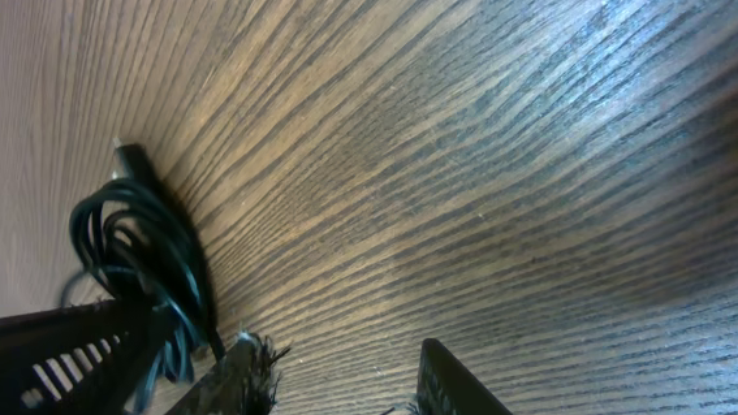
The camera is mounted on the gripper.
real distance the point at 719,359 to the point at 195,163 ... 187 millimeters
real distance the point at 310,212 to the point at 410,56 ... 66 millimeters
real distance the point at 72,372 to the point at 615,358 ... 198 millimeters
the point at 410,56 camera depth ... 113 millimeters
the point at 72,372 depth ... 170 millimeters
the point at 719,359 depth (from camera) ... 92 millimeters
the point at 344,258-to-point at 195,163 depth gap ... 38 millimeters
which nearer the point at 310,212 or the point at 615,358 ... The point at 615,358
